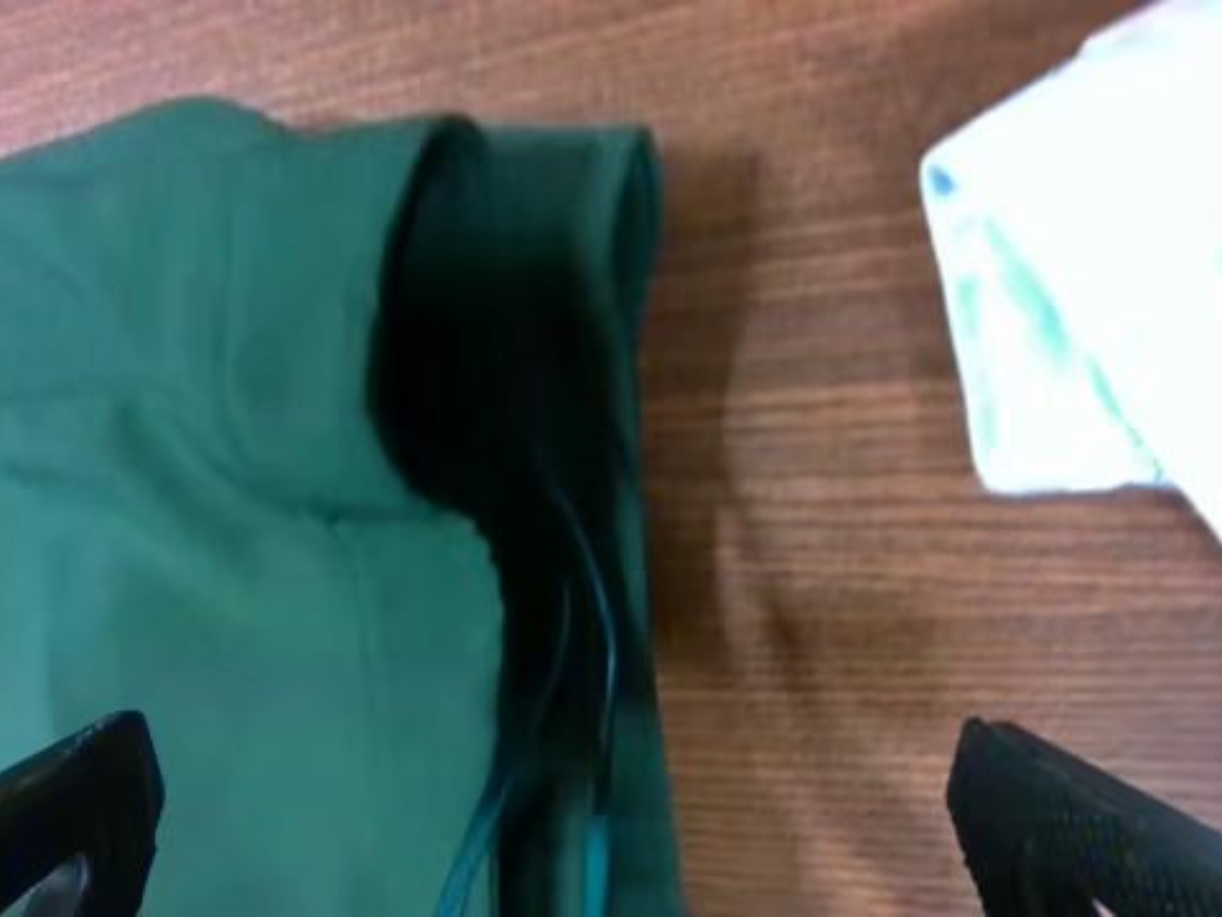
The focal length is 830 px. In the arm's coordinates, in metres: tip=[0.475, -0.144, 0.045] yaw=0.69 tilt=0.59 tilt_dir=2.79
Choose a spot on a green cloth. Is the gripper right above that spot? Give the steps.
Green cloth: pixel (105, 523)
Going straight down, the gripper lands at: (674, 673)
Error right in the image ≈ -0.131 m
Error up in the image ≈ 0.025 m
Image right, in the arm's axes = (cos(yaw), sin(yaw)) = (cos(0.69), sin(0.69)) = (0.771, 0.637)
Image up, in the arm's axes = (-sin(yaw), cos(yaw)) = (-0.637, 0.771)
Move = error right × image right + error up × image up = -0.131 × (0.771, 0.637) + 0.025 × (-0.637, 0.771) = (-0.117, -0.064) m
Goal = tip + move = (0.475, -0.144) + (-0.117, -0.064) = (0.358, -0.208) m
Length of the move = √((-0.117)² + (-0.064)²) = 0.133 m
Lined up (within 0.02 m)? 0.133 ≥ 0.02, so no
